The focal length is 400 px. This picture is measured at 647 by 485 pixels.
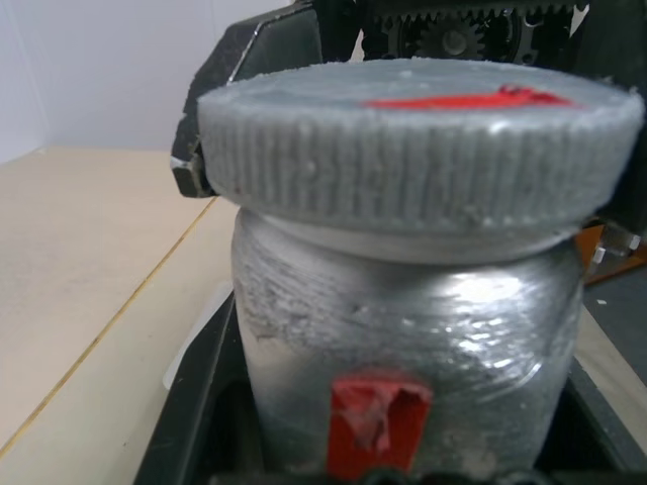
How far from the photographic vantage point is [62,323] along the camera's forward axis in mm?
297

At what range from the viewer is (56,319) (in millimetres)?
301

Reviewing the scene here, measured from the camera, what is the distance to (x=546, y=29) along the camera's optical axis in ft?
0.31

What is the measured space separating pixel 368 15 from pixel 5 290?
0.37 meters

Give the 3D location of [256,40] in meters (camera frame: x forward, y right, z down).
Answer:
(0.066, -0.011, -0.034)

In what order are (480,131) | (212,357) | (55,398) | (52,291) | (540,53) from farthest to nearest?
(52,291), (55,398), (540,53), (212,357), (480,131)

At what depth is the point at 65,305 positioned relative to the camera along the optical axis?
0.32 m

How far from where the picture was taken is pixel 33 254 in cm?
37.9

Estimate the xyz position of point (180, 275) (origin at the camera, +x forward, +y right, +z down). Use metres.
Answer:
(0.354, -0.127, 0.028)

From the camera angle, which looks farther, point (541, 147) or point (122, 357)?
point (122, 357)

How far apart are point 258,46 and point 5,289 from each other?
377 millimetres

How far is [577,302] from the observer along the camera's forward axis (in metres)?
0.06

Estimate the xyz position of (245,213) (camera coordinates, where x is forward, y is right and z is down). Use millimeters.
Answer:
(60, -12, -5)

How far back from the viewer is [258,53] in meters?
0.07

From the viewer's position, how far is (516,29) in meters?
0.10

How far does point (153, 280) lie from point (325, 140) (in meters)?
0.34

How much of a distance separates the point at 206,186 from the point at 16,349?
0.981 ft

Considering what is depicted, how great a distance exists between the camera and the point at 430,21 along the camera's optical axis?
0.10 m

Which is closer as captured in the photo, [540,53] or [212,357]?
[212,357]

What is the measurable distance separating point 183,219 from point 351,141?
1.397 ft

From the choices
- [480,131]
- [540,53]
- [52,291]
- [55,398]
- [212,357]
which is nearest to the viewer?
[480,131]

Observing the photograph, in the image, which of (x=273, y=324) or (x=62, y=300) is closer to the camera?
(x=273, y=324)

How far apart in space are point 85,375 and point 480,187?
288mm
